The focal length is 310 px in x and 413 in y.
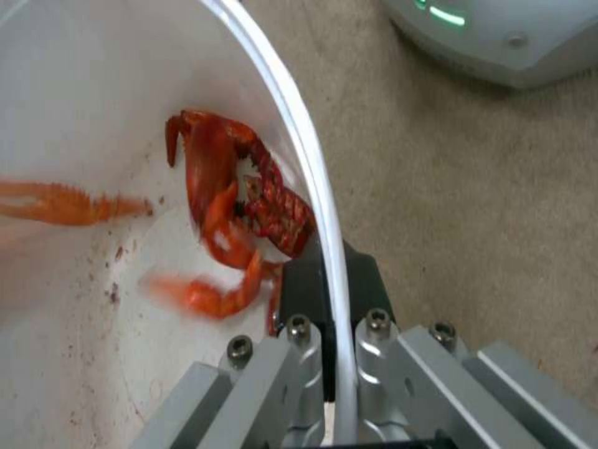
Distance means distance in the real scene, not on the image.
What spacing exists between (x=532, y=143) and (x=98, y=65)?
69.4 centimetres

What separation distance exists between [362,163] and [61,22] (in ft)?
2.172

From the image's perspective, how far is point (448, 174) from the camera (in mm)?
648

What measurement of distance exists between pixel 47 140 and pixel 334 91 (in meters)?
0.691

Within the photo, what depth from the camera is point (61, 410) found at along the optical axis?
0.604 feet

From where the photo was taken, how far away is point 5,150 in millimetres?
158

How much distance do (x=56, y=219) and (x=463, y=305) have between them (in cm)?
67.5

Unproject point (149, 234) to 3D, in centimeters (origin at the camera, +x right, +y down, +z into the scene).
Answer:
(-9.9, 0.5, 19.9)

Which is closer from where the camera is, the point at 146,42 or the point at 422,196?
the point at 146,42

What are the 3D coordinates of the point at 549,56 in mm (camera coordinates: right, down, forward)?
(385, -194, 464)

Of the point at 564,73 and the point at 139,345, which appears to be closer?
the point at 139,345

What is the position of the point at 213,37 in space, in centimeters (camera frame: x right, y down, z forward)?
(-3.8, -6.2, 13.3)

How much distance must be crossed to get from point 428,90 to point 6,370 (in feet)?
2.401

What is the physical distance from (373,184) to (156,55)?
24.72 inches

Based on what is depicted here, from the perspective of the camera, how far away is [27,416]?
0.175 metres

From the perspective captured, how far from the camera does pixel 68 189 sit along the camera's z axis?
18.6 centimetres

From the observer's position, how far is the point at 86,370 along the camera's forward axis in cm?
19.4

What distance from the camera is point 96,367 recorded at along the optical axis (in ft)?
0.639

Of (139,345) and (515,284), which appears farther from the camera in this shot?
(515,284)

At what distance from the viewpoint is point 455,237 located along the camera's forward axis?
63.5cm

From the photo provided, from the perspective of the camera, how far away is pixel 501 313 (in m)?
0.596

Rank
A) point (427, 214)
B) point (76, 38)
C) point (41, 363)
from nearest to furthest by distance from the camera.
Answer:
1. point (76, 38)
2. point (41, 363)
3. point (427, 214)

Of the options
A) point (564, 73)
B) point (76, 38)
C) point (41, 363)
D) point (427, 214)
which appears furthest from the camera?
point (427, 214)
